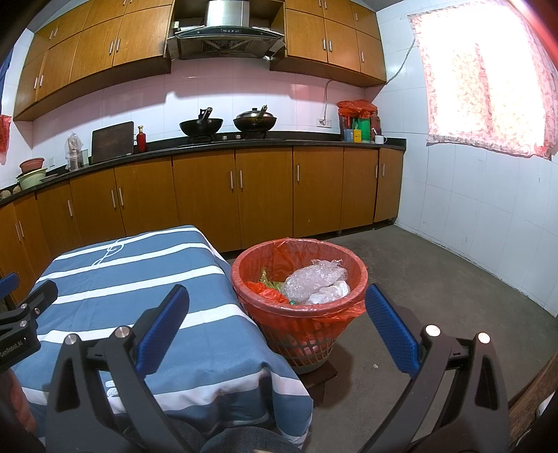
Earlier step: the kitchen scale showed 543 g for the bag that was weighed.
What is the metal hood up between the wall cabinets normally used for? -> It draws away smoke, steam and cooking smells from the stove area.
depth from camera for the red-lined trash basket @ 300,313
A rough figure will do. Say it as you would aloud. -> three hundred five millimetres
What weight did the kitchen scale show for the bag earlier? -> The scale showed 543 g.
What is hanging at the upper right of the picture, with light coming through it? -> a red and white patterned curtain
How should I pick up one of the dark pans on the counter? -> Hold it by its handle and keep it level so that nothing resting in it slides out.
